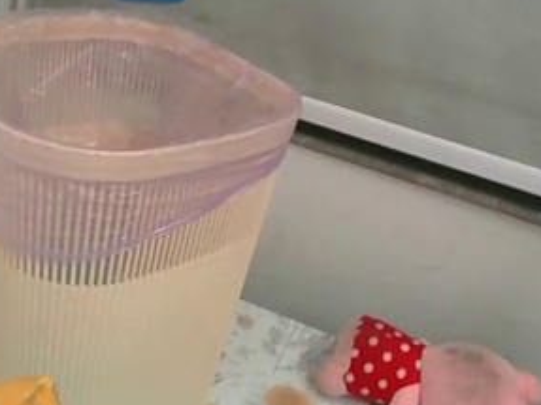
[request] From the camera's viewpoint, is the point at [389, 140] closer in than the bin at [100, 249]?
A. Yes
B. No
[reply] B
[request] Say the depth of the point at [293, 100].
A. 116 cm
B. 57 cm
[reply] B
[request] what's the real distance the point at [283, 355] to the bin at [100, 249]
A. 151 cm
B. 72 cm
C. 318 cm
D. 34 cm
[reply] D
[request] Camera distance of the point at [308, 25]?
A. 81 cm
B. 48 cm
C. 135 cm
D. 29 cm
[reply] A
